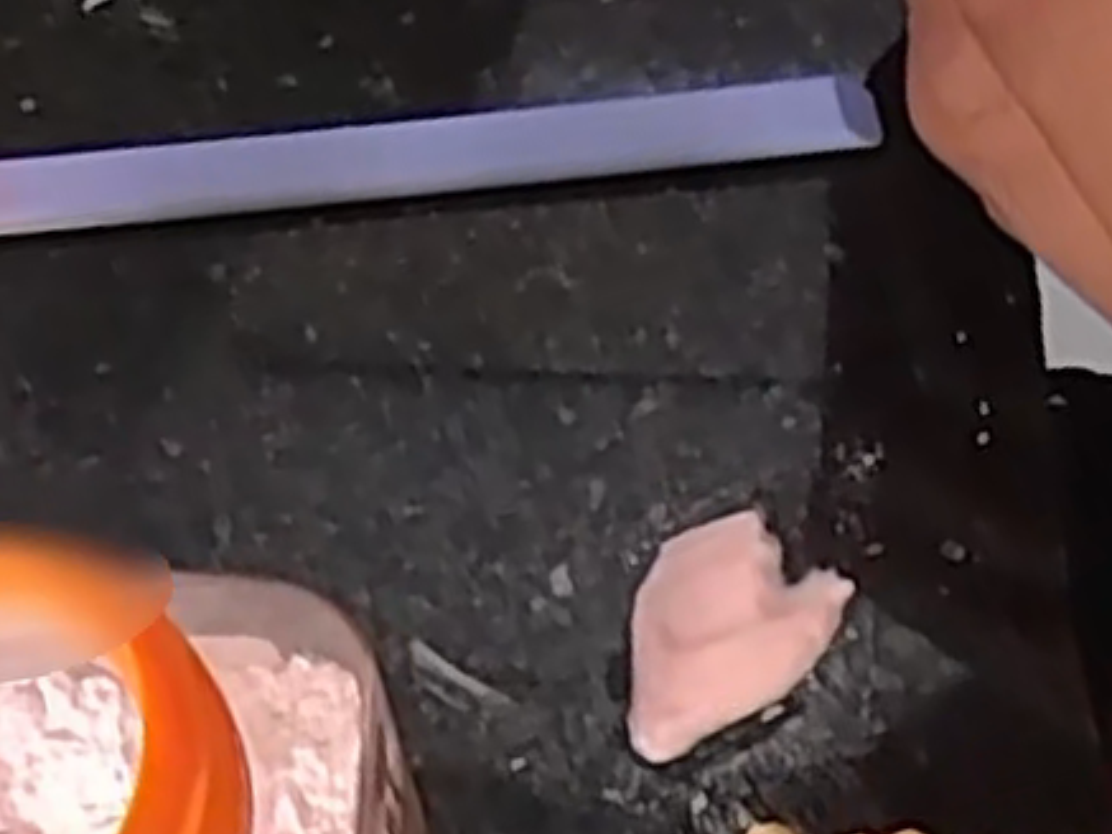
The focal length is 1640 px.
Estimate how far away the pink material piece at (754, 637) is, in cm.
15.9
